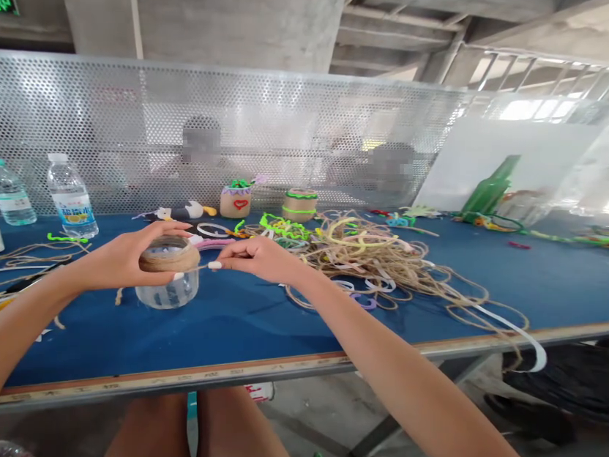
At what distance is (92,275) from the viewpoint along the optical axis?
0.165 m

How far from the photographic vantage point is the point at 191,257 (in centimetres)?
25.6

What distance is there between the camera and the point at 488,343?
38.1cm

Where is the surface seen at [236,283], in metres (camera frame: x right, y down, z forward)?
(-0.103, 0.116, 0.351)

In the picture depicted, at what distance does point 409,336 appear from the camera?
33.9 cm

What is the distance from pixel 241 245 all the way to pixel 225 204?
429mm

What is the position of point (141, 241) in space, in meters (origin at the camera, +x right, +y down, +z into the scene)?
(-0.165, 0.018, 0.204)

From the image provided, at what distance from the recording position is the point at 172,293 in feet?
0.817

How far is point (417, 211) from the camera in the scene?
1064 mm

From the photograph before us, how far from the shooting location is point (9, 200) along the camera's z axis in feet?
1.233

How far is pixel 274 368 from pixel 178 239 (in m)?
0.224

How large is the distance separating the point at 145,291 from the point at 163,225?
11.8 cm

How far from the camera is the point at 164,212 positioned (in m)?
0.580

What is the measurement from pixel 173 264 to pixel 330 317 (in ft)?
0.623

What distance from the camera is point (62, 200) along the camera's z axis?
341mm

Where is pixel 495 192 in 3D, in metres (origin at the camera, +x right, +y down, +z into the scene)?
(0.559, -0.145, 0.975)
